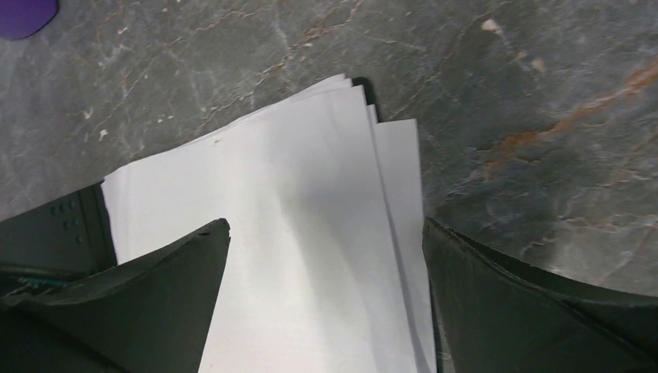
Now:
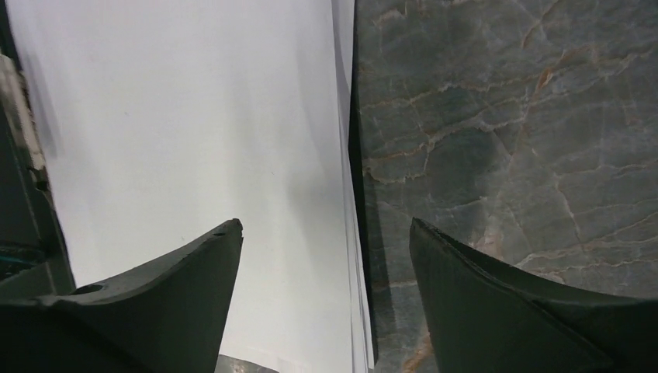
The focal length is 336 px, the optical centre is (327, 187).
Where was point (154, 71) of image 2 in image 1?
hidden
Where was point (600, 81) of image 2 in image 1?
out of view
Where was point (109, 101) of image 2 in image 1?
hidden
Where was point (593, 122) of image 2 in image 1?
out of view
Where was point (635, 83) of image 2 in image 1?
out of view
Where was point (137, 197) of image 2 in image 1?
out of view
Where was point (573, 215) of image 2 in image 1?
out of view
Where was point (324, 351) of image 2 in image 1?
out of view
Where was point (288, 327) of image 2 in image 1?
out of view
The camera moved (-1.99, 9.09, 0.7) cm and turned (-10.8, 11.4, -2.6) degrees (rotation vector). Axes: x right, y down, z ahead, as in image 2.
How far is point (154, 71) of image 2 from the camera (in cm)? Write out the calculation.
In image 1: hidden, so can't triangulate
Estimated depth ≈ 19.9 cm
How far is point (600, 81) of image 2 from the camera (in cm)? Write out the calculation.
In image 1: out of view, so can't triangulate
Estimated depth ≈ 14.4 cm
